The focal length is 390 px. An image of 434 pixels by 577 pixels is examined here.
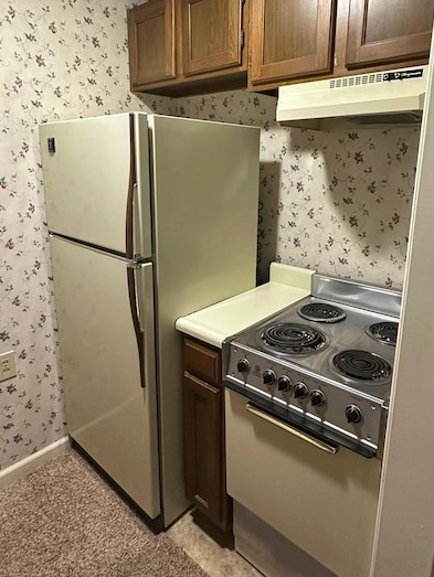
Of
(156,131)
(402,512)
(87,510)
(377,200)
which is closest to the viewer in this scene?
(402,512)

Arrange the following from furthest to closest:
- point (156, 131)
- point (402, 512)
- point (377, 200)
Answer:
point (377, 200) → point (156, 131) → point (402, 512)

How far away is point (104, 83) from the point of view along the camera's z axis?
192cm

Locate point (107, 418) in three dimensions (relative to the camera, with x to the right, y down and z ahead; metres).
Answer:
(-0.49, 0.57, 1.83)

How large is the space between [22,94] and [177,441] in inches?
65.8

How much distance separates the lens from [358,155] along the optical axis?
1.62 metres

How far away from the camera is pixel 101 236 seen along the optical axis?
5.02 feet

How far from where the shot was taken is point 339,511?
4.04 ft

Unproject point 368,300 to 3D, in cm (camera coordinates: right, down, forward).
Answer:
(66, 4, 169)

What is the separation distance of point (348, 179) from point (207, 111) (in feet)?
3.17

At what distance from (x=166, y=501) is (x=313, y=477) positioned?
2.56ft

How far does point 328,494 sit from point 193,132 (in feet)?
4.29

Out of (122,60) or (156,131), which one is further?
(122,60)

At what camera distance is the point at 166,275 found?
4.90 feet

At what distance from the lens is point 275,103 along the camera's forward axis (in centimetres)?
182

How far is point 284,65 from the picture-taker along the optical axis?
1.34 metres

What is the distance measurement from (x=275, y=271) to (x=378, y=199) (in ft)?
2.04

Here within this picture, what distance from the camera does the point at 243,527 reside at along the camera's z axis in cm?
167

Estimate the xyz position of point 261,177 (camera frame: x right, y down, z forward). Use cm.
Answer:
(24, -61, 201)

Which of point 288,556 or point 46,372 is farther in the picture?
point 46,372

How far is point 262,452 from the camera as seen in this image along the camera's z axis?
140cm

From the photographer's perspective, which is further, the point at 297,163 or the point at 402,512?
the point at 297,163

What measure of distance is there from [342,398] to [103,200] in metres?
1.08
